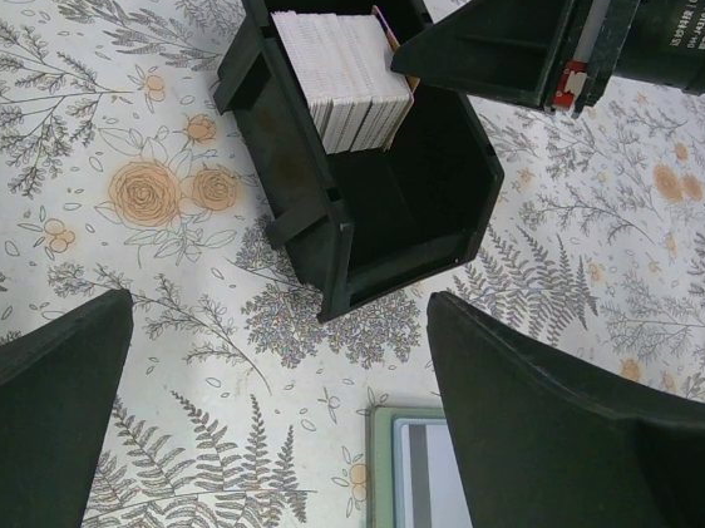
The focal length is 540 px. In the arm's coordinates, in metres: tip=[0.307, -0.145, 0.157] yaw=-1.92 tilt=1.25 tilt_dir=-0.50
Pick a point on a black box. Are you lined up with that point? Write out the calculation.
Black box: pixel (380, 213)
Spot straight below the gripper: (167, 359)
Offset right in the picture ~ 0.134 m
Offset up in the picture ~ 0.101 m
Picture right, in the arm's axes = (cos(yaw), sin(yaw)) = (cos(-1.92), sin(-1.92)) = (-0.342, -0.940)
Picture up, in the arm's axes = (-sin(yaw), cos(yaw)) = (0.940, -0.342)
Move = offset right * picture right + offset up * picture up = 0.134 * (-0.342, -0.940) + 0.101 * (0.940, -0.342) = (0.049, -0.161) m
Target = tip + move = (0.307, -0.145) + (0.049, -0.161) = (0.356, -0.306) m
Distance to move = sqrt(0.049**2 + (-0.161)**2) = 0.168 m
Lined up (within 0.02 m)? 0.168 >= 0.02, so no
